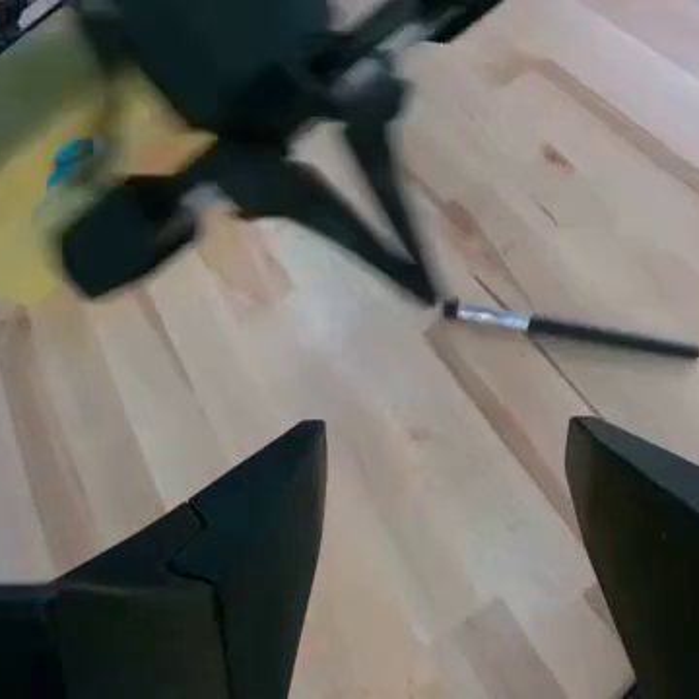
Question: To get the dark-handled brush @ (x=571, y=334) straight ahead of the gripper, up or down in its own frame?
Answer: Down.

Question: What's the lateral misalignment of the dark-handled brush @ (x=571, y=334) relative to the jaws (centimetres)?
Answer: Right: 7.8 cm.

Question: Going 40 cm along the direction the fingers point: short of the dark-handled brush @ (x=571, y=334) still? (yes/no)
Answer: No.

